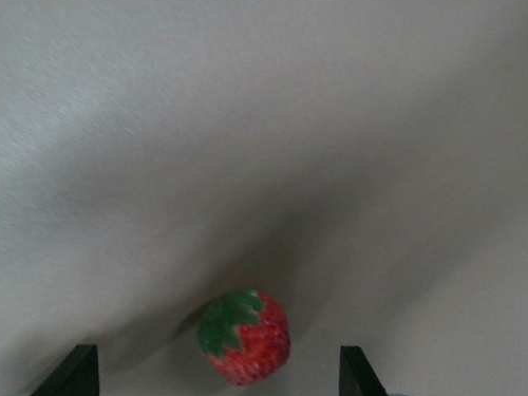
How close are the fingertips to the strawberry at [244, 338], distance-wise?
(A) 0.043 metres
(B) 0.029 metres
B
